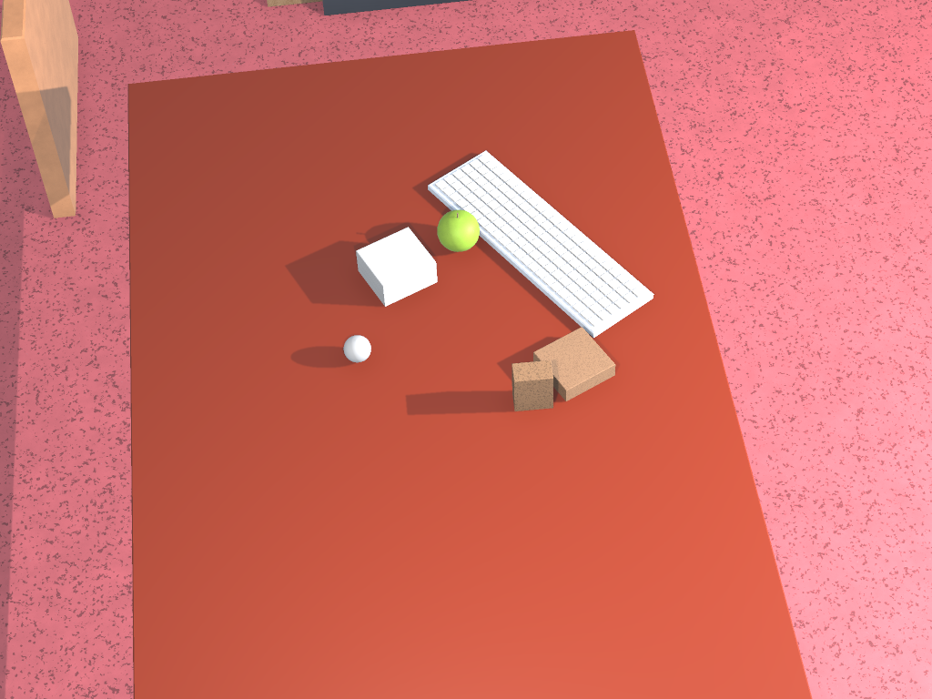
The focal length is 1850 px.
Guess how far the spot at pixel (x=511, y=263) is from the lens.
~10.1 feet
Which is the more faraway one, the spot at pixel (x=716, y=320) or the keyboard @ (x=542, y=244)?
the spot at pixel (x=716, y=320)
How far from the camera would you say the spot at pixel (x=854, y=564) is?
~12.2 feet
What distance separates the box @ (x=532, y=385) from the ball @ (x=357, y=349)?
~1.0 feet
Quick one: depth of the box @ (x=532, y=385)?
~9.4 feet
Depth reading at the ball @ (x=357, y=349)?
~9.7 feet
